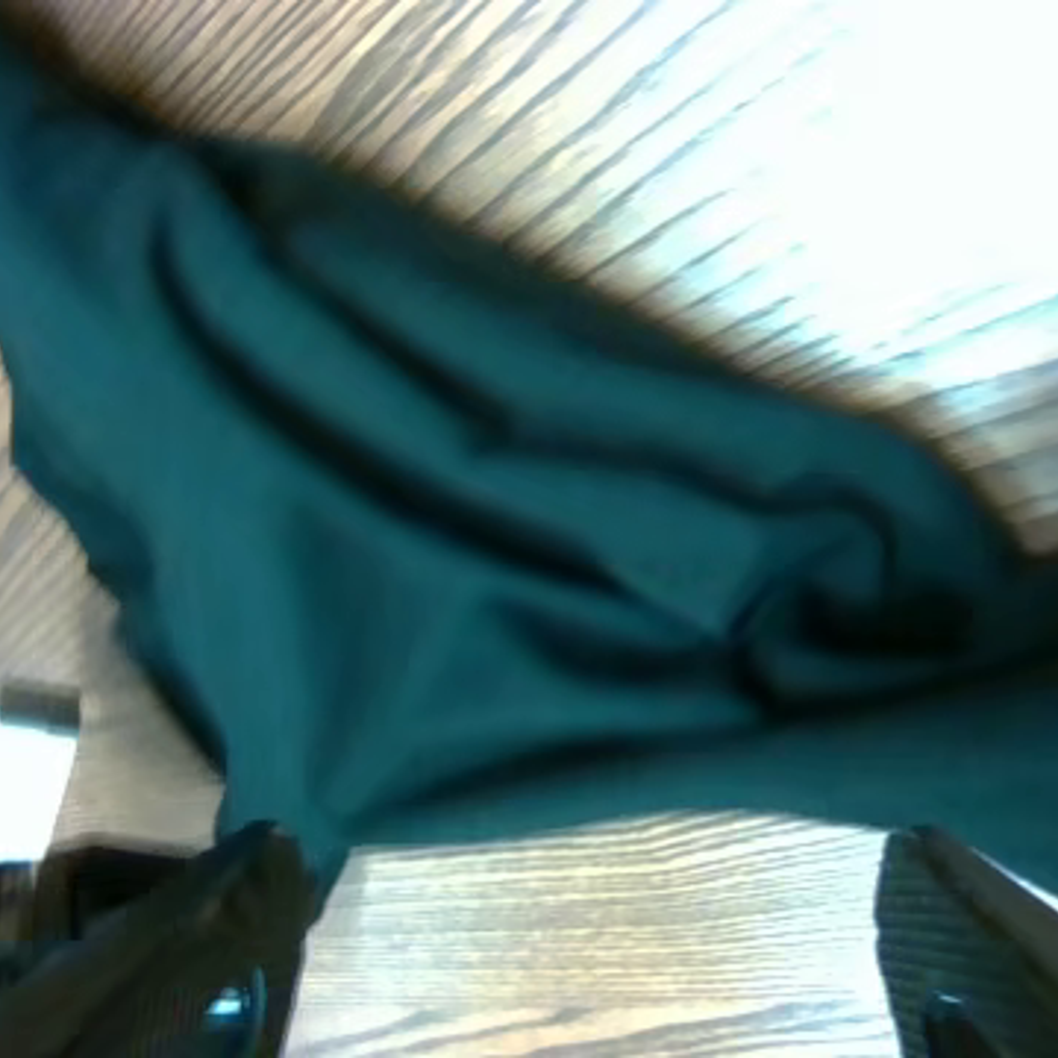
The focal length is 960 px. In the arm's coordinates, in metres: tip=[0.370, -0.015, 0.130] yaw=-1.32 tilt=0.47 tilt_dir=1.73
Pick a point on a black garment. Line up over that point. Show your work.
Black garment: pixel (542, 586)
Spot straight below the gripper: (868, 482)
Offset right in the image ~ -0.072 m
Offset up in the image ~ -0.033 m
Image right, in the arm's axes = (cos(yaw), sin(yaw)) = (cos(-1.32), sin(-1.32)) = (0.248, -0.969)
Image up, in the arm's axes = (-sin(yaw), cos(yaw)) = (0.969, 0.248)
Move = offset right * image right + offset up * image up = -0.072 * (0.248, -0.969) + (-0.033) * (0.969, 0.248) = (-0.050, 0.062) m
New position = tip + move = (0.370, -0.015) + (-0.050, 0.062) = (0.320, 0.047) m
Length of the move = sqrt((-0.050)**2 + 0.062**2) = 0.080 m
Already lined up (within 0.02 m)? 0.080 >= 0.02, so no
